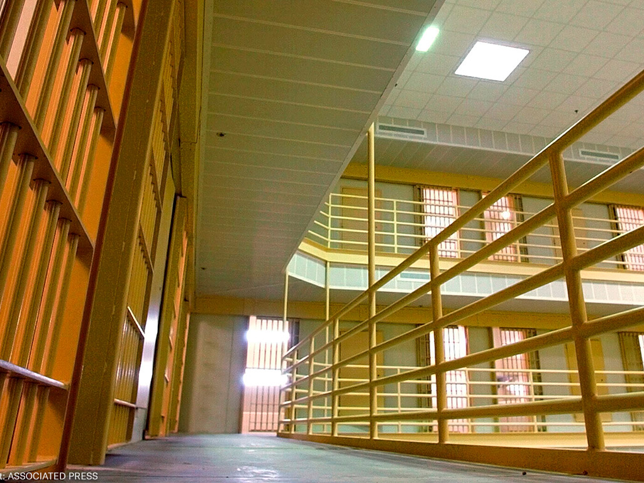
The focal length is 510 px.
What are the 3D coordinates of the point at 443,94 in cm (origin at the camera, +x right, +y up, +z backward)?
(228, 276, -955)

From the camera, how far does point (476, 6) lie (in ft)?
24.5

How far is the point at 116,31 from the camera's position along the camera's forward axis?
1.81 meters

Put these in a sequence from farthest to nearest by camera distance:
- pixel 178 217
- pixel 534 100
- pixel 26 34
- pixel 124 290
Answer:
1. pixel 534 100
2. pixel 178 217
3. pixel 124 290
4. pixel 26 34

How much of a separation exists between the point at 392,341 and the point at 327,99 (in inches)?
78.0

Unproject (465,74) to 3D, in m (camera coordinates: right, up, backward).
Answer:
(2.53, 2.95, -8.96)

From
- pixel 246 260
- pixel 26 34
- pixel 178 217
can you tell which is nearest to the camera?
pixel 26 34

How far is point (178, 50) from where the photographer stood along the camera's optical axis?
10.4 feet

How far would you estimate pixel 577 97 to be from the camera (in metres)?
9.55

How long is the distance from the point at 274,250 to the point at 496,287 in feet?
14.9

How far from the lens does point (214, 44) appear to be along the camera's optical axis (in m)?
3.42

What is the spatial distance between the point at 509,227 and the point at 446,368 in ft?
34.6

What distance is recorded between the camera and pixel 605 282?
9.67 metres

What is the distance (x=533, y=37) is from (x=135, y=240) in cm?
795

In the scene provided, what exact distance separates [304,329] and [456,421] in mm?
3536

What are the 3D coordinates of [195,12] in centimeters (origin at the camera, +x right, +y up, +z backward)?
(-73, 132, -298)

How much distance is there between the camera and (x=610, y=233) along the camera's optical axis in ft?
42.1

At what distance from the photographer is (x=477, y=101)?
9.75 m

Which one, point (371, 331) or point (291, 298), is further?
point (291, 298)

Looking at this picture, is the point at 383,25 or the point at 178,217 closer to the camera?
the point at 383,25

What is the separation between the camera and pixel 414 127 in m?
10.4

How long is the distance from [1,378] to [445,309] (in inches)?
411

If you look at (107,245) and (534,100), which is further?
(534,100)
